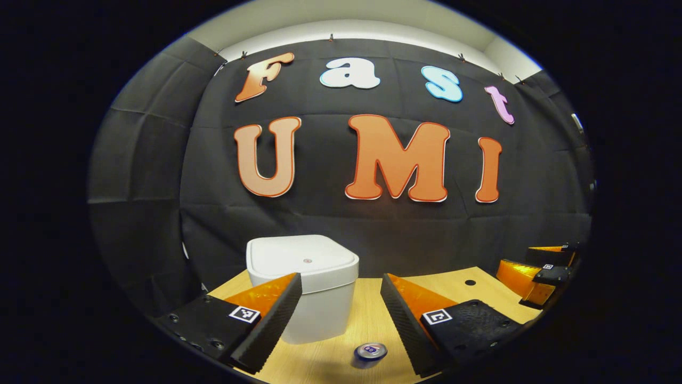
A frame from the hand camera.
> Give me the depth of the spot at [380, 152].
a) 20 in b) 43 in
a)
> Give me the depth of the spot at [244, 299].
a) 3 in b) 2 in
a)
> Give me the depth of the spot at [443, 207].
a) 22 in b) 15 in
a)
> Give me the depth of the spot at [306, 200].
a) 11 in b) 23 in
b)
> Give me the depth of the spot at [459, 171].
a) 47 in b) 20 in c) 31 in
b)
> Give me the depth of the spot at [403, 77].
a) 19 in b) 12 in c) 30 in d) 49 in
a)
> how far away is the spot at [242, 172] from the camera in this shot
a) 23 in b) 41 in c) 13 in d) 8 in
a)
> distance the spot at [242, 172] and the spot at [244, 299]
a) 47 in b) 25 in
b)
